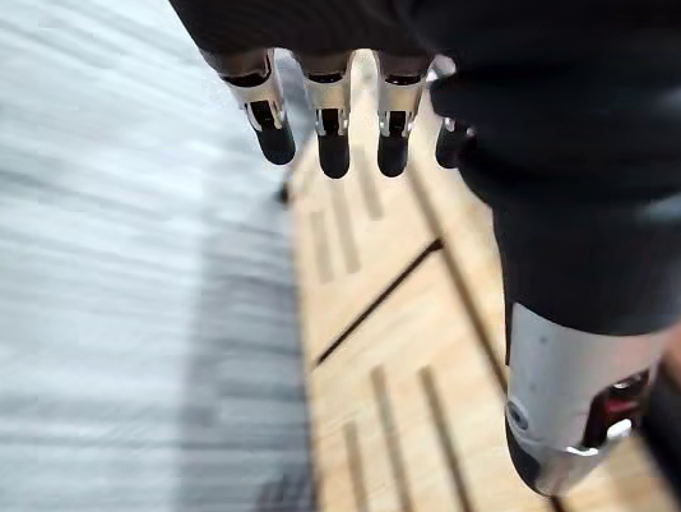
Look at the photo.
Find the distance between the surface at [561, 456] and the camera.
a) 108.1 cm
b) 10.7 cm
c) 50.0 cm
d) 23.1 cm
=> b) 10.7 cm
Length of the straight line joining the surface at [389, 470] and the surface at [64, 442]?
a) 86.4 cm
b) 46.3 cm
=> b) 46.3 cm
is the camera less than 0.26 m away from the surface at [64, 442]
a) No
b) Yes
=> a) No
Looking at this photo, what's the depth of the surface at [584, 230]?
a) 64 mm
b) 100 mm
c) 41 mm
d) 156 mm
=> a) 64 mm
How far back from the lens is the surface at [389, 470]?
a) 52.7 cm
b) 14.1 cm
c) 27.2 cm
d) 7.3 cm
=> a) 52.7 cm
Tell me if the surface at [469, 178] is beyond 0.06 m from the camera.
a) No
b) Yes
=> b) Yes
